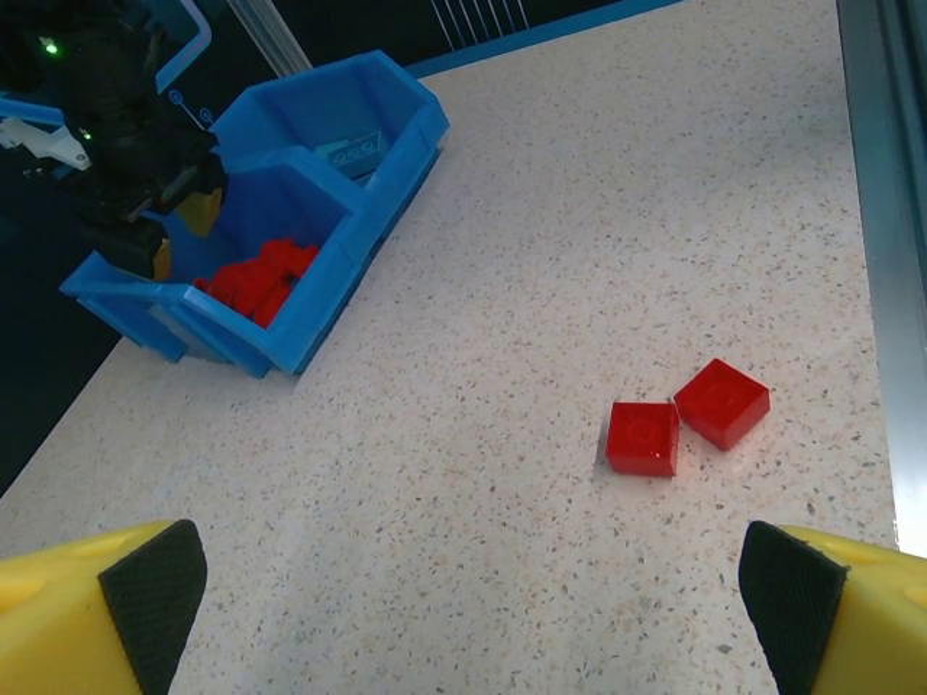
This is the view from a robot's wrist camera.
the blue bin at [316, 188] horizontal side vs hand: left
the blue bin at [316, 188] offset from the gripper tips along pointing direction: 15.9 inches
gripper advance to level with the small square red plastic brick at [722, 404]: 6.5 inches
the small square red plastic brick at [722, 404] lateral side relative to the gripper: right
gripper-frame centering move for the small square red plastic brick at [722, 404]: 4.8 inches to the right and 3.0 inches down
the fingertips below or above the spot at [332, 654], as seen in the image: above
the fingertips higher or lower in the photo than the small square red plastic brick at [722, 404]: lower
